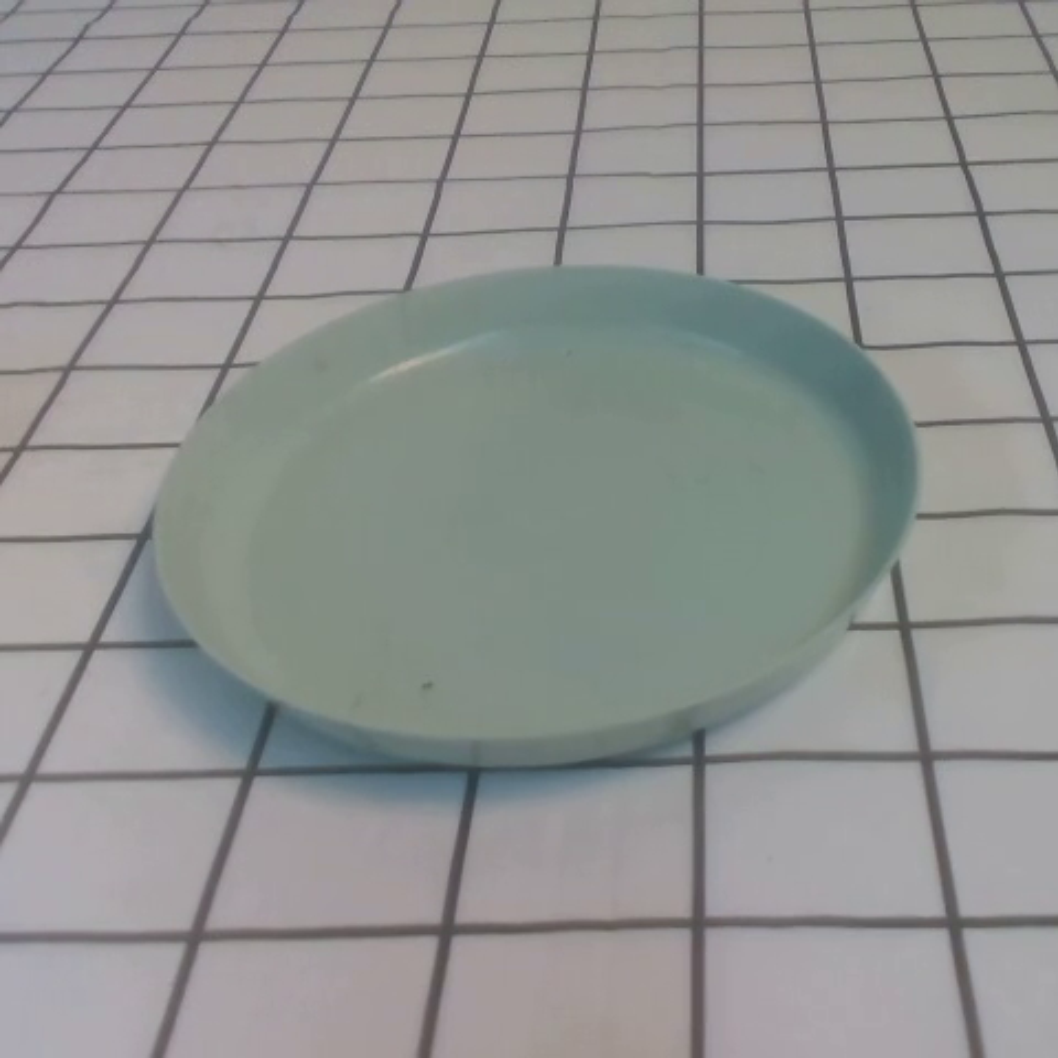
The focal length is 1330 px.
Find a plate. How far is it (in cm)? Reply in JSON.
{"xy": [552, 516], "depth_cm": 35.1}
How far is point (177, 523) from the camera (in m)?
0.335
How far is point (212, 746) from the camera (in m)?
0.303
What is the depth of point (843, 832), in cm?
27.5
